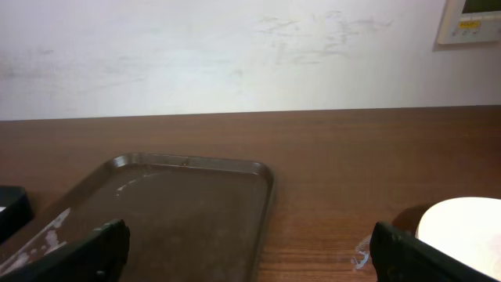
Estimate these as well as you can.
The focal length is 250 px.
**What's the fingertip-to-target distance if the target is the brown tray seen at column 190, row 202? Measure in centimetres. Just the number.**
28.3

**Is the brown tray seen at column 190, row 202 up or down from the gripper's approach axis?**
down

